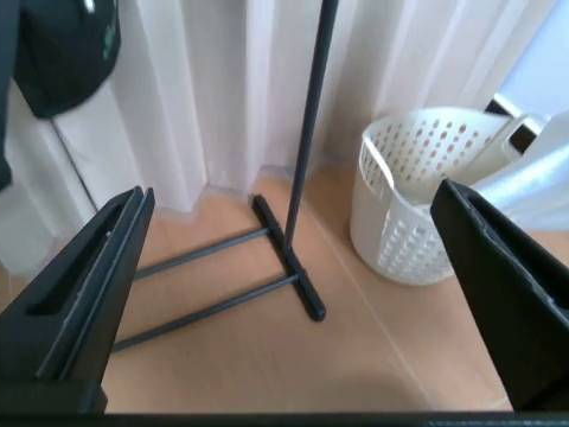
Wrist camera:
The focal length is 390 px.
- Checking: how far is the surface at <117, 51> from my camera right now?
Options: 177.6 centimeters | 82.5 centimeters | 121.0 centimeters | 56.2 centimeters
- 56.2 centimeters
- How far from the camera would you say the surface at <454, 295> is?
Options: 192.7 centimeters | 107.1 centimeters
- 107.1 centimeters
- Tell me how far into the scene the surface at <218, 51> sits, measured from the camera.
Options: 38.9 centimeters | 80.0 centimeters
- 80.0 centimeters
- Calculate the distance from the surface at <454, 295> to the surface at <204, 252>.
Options: 68.9 centimeters | 145.1 centimeters
- 68.9 centimeters
